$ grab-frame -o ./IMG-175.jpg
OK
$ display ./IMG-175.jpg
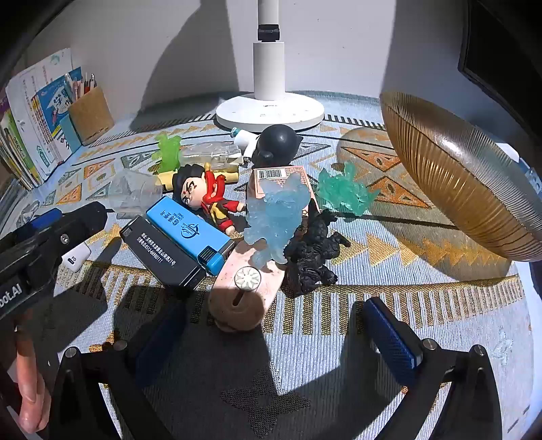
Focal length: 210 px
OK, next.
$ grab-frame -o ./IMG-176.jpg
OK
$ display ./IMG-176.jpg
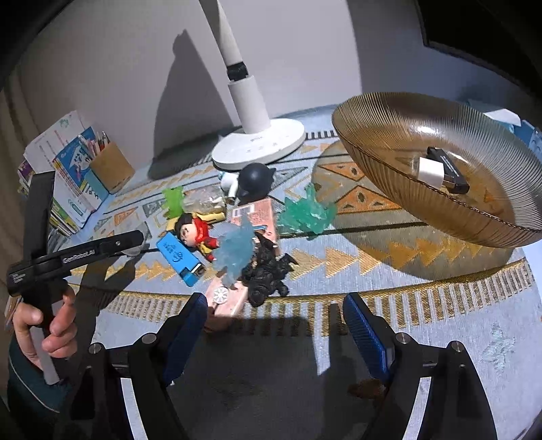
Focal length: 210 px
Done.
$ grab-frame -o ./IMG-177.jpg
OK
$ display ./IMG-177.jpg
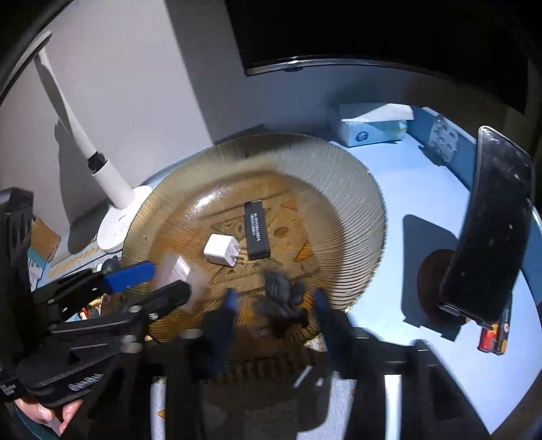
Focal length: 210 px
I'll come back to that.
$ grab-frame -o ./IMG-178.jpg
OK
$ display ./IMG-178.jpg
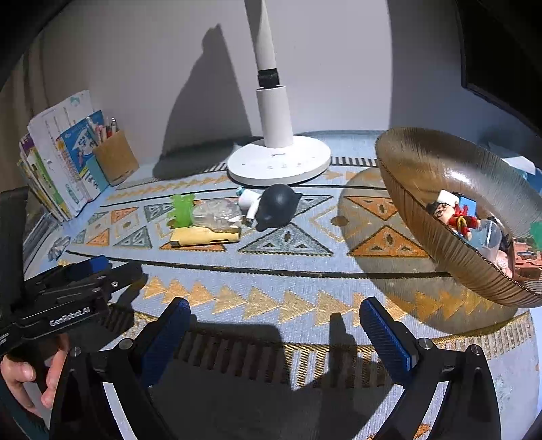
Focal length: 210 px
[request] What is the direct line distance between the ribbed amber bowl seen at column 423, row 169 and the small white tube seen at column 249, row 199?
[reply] about 0.233 m
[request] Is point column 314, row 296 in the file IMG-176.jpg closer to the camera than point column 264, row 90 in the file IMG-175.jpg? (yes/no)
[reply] yes
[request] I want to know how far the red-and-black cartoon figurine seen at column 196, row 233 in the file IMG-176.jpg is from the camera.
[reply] about 0.185 m
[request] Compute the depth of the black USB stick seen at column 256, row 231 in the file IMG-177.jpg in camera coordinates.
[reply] about 0.237 m
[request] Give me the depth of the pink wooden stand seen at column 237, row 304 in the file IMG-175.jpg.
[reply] about 0.105 m
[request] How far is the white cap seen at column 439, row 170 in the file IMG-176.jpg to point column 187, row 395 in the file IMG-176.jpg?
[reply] about 0.294 m
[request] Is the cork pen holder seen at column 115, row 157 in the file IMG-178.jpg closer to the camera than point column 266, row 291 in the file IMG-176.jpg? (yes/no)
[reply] no
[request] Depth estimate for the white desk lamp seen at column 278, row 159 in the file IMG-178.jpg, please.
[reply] about 0.278 m
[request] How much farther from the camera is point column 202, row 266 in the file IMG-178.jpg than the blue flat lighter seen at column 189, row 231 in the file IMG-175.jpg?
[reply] 0.059 m
